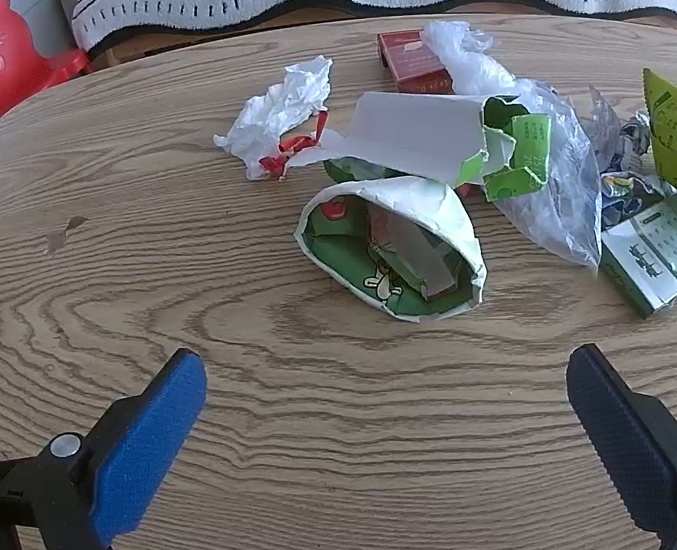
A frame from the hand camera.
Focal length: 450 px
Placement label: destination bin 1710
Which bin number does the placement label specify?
Bin 1710

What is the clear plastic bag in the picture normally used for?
Holding or carrying items

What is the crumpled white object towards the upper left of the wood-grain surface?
A crumpled piece of thin paper or plastic

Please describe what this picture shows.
Two gripper fingers with blue pads face a wood-grain surface on which crumpled paper, plastic bags, and small cartons are scattered.

Please verify whether the lens is less than 10 inches from the table at (308,408). Format: JSON
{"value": true}

